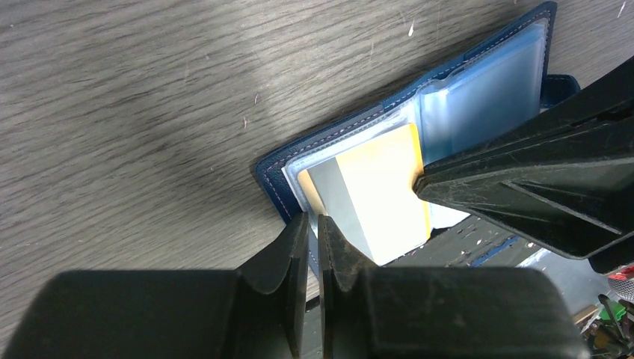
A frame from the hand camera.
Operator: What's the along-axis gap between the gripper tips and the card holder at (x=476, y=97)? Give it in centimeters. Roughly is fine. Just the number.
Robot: 4
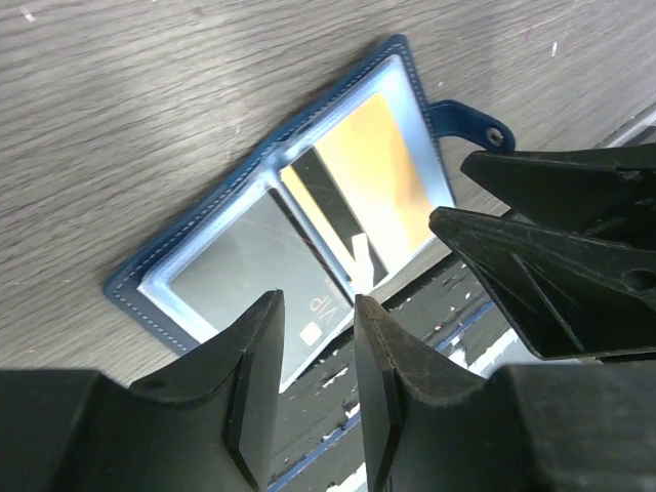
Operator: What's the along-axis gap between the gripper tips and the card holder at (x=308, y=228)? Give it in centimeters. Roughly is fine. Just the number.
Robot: 4
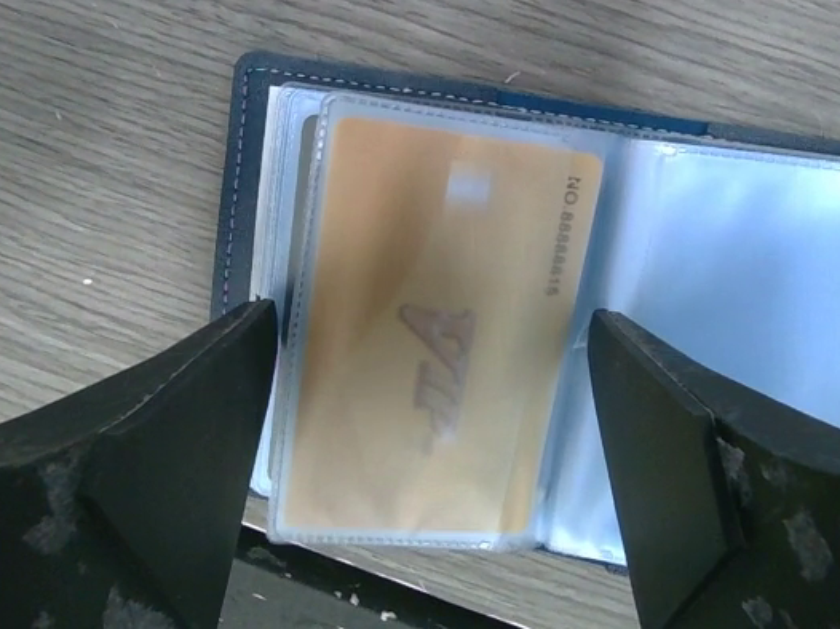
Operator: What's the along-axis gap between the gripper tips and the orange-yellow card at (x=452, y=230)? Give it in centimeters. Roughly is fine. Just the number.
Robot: 1
